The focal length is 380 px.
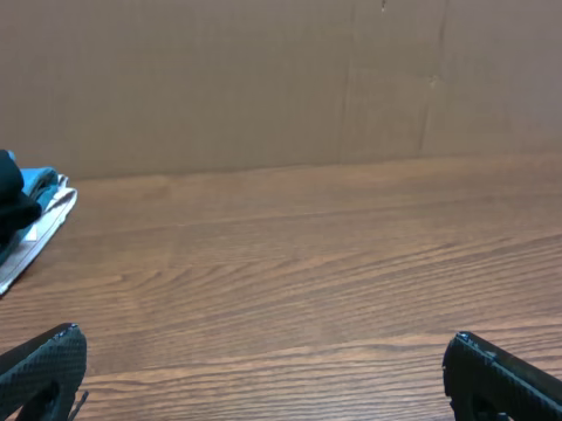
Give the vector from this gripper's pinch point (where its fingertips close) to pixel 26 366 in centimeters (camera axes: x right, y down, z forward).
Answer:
(-4.5, -0.4, -2.4)

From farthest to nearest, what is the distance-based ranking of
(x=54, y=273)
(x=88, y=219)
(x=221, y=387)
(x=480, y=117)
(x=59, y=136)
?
(x=480, y=117) > (x=59, y=136) > (x=88, y=219) > (x=54, y=273) > (x=221, y=387)

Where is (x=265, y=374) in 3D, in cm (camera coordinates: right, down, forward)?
(-1.2, 12.3, 28.4)

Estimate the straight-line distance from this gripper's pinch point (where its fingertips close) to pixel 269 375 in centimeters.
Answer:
20.8

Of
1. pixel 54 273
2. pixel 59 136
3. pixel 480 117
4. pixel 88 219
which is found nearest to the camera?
pixel 54 273

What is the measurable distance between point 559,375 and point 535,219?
0.848 ft

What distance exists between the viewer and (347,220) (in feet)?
1.59

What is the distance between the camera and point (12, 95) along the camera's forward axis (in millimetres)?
511

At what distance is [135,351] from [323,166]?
42.4 centimetres

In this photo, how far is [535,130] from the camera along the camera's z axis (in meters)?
0.68

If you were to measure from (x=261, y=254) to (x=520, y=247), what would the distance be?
29.2cm

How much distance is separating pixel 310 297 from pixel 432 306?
0.11 meters

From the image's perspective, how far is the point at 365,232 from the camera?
460 millimetres

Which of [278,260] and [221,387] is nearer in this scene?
[221,387]

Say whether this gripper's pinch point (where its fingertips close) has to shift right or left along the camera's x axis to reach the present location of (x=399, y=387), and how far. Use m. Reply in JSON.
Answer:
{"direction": "right", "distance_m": 0.090}

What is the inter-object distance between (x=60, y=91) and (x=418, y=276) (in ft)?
1.71

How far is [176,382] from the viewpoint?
0.905ft

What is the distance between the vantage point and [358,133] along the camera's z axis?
625 mm

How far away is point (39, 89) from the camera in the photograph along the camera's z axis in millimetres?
513

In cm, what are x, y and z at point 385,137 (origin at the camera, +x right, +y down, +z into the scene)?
(17.3, -12.1, 63.6)

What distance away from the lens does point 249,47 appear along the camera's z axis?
20.92 inches

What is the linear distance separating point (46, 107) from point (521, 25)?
715 millimetres

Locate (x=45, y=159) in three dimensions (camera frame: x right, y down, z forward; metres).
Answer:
(-0.359, -0.078, 0.563)

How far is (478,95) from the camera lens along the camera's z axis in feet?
2.06

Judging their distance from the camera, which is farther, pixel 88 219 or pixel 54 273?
pixel 88 219

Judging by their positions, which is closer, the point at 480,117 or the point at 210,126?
the point at 210,126

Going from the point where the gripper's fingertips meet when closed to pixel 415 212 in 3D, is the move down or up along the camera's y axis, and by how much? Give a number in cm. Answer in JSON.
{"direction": "up", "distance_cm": 3.2}
